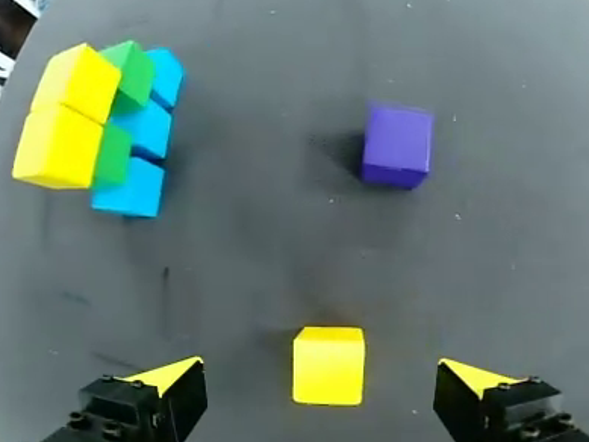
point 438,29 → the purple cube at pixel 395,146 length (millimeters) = 115
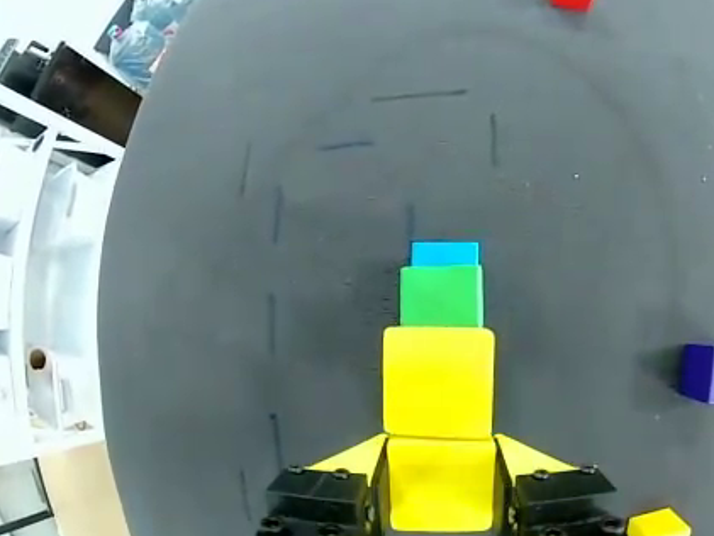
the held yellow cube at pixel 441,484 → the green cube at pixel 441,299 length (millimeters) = 62
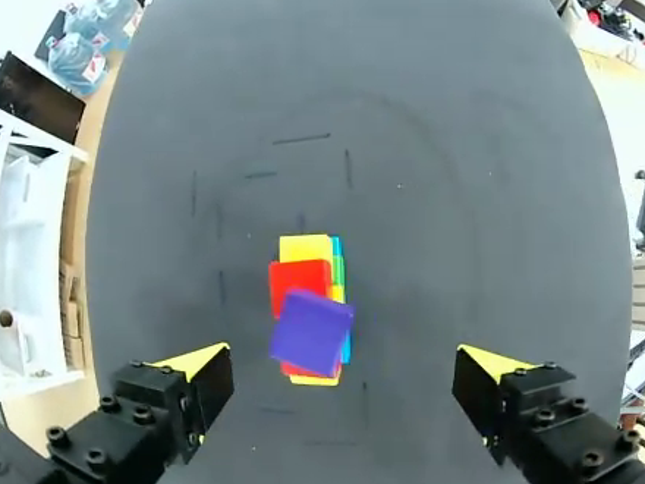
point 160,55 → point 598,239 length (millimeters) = 615
